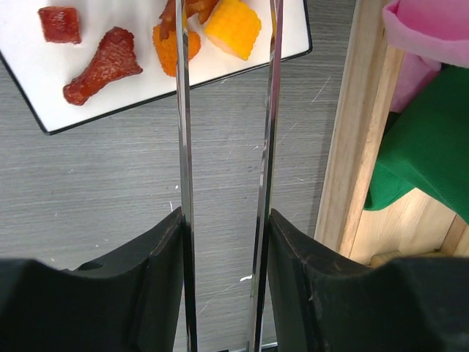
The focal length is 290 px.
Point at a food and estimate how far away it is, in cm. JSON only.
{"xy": [59, 21], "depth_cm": 16.5}
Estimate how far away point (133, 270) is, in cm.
6.7
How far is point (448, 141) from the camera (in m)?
0.214
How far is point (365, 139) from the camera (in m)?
0.249
